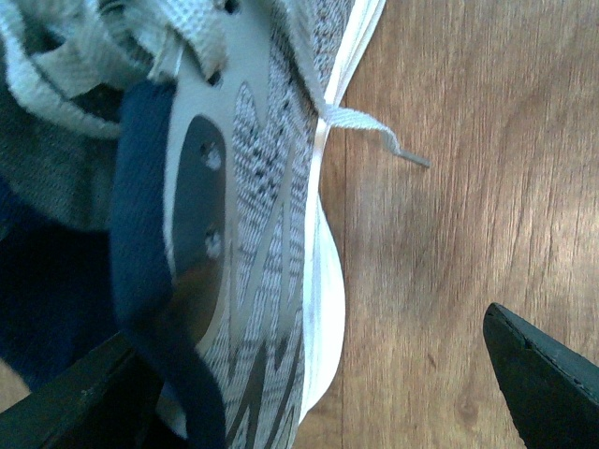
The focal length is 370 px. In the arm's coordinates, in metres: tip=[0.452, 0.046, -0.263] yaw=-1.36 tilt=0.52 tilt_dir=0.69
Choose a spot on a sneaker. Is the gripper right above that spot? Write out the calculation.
Sneaker: pixel (200, 186)
Spot straight below the gripper: (354, 274)
Offset right in the image ≈ -0.013 m
Offset up in the image ≈ 0.031 m
Image right, in the arm's axes = (cos(yaw), sin(yaw)) = (cos(-1.36), sin(-1.36)) = (0.209, -0.978)
Image up, in the arm's axes = (-sin(yaw), cos(yaw)) = (0.978, 0.209)
Move = offset right × image right + offset up × image up = -0.013 × (0.209, -0.978) + 0.031 × (0.978, 0.209) = (0.028, 0.019) m
New position = tip + move = (0.452, 0.046) + (0.028, 0.019) = (0.480, 0.065) m
Length of the move = √(0.028² + 0.019²) = 0.034 m
Lined up (within 0.02 m)? 0.034 ≥ 0.02, so no
